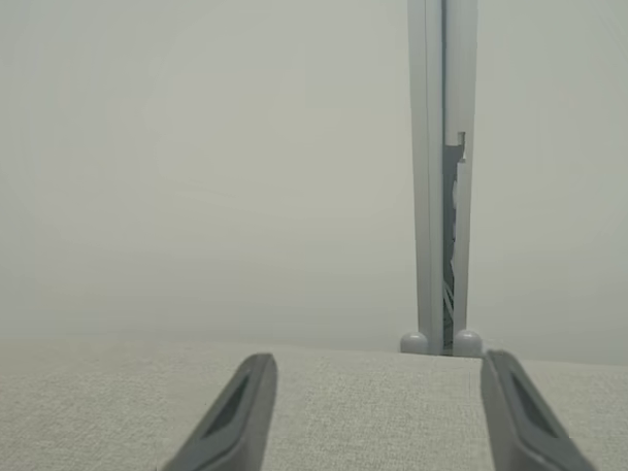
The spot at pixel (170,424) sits 33 cm from the camera.
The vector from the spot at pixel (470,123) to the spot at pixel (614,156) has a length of 17 cm.
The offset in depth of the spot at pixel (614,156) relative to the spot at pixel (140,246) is -23 cm.
